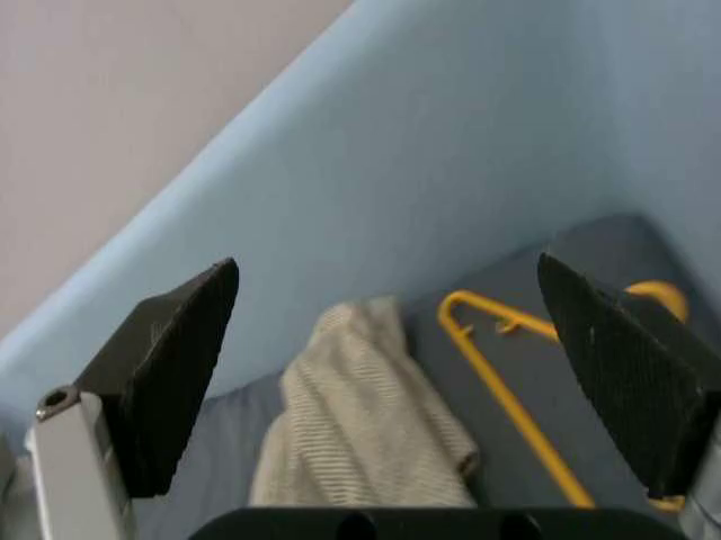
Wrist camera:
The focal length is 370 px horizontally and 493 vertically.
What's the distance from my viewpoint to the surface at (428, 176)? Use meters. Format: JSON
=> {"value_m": 0.579}
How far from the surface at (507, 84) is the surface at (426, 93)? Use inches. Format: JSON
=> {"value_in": 4.3}
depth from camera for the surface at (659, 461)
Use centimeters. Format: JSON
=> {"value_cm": 7.2}
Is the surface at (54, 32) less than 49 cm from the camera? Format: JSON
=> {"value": false}
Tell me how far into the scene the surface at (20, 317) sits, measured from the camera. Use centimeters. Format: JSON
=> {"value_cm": 120.9}
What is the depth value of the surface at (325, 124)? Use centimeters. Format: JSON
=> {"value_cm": 56.8}
